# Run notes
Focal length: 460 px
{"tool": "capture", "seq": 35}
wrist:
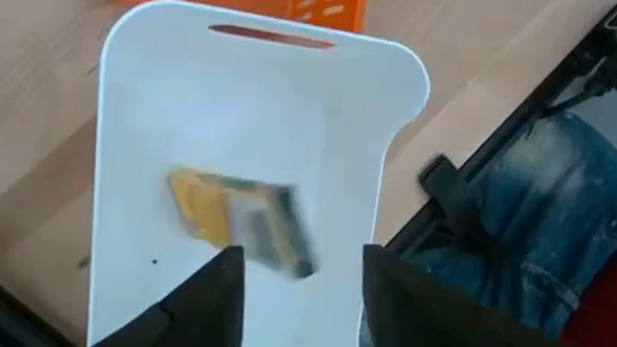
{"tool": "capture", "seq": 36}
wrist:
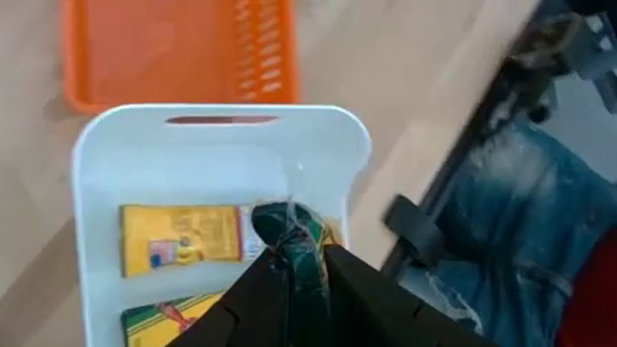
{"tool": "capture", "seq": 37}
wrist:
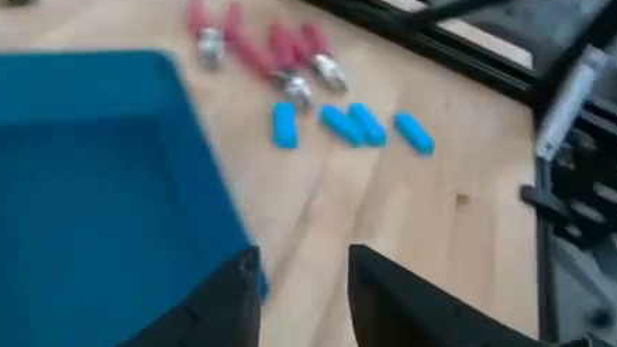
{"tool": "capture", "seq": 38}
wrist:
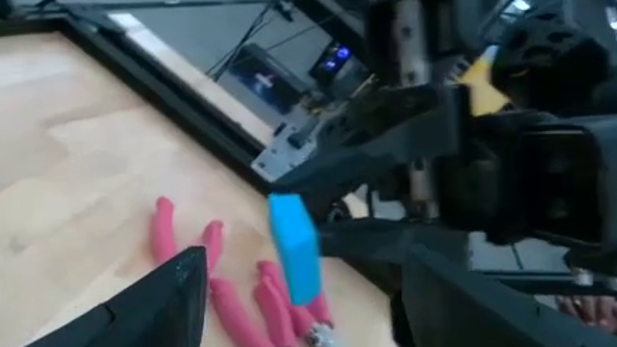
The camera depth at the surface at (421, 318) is 9.7 centimeters.
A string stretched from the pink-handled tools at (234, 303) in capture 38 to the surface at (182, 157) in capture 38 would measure 19.6 centimeters.
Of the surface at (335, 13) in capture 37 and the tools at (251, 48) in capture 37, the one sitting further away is the surface at (335, 13) in capture 37.
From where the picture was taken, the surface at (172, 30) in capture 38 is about 318.7 centimeters away.
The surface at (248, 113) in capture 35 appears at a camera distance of 25.5 centimeters.
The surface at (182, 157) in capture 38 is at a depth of 48.3 centimeters.
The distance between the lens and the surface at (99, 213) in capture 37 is 34.1 centimeters.
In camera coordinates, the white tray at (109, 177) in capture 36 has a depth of 23.9 centimeters.
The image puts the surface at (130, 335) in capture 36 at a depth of 22.4 centimeters.
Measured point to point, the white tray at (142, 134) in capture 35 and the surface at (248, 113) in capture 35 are 5.9 centimeters apart.
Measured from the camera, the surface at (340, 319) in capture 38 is 45.0 centimeters away.
